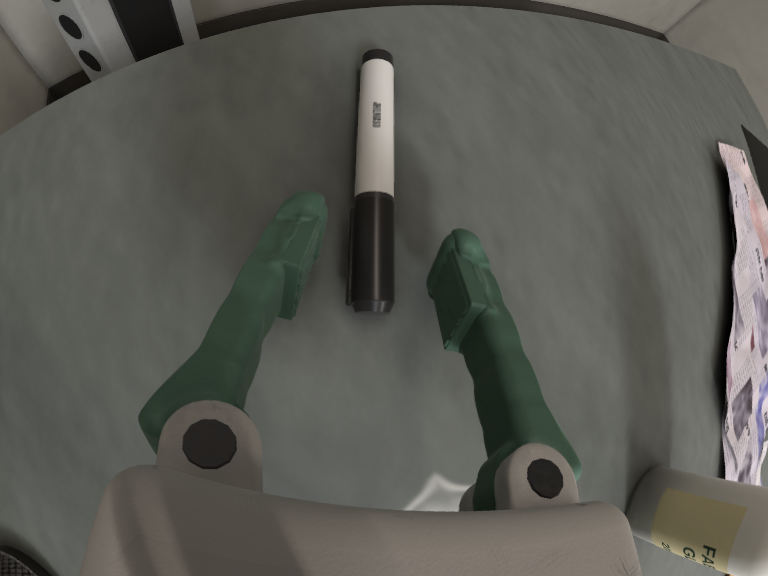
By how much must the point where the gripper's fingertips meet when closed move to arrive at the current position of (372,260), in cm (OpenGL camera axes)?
(-0.3, -0.5, -0.6)

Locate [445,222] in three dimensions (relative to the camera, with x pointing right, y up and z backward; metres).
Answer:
(0.029, 0.031, -0.170)

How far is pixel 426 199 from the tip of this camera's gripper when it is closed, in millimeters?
49

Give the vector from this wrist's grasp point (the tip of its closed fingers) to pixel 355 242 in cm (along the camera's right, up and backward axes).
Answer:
(-1.0, 0.2, -1.1)

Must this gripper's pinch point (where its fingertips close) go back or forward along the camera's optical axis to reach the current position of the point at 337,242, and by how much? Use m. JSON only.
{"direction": "forward", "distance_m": 0.022}

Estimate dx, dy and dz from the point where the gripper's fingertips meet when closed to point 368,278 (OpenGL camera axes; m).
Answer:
(-0.004, -0.012, -0.005)

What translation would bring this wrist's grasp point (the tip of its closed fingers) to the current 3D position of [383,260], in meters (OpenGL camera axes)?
(0.001, -0.005, -0.007)

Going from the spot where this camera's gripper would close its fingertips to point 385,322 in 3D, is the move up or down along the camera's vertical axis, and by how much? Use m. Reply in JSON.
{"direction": "down", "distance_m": 0.031}

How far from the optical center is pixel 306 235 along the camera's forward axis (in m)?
0.107

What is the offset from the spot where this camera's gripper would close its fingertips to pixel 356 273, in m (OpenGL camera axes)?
(-0.009, -0.010, -0.007)

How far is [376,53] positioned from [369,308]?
0.427 ft

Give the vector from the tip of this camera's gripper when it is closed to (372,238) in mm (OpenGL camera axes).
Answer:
(-3, 4, -7)

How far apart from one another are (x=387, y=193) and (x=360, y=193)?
0.011 metres

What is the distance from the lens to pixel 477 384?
0.328 feet

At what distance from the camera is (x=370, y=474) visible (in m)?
0.143

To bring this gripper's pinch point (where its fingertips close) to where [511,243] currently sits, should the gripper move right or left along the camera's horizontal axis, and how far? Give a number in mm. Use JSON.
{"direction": "right", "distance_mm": 66}

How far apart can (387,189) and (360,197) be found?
0.012m

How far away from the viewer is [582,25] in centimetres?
23.8

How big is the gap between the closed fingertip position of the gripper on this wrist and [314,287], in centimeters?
3.6

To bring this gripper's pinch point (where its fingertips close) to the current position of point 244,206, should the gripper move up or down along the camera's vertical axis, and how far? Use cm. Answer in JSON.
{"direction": "up", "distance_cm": 2.0}
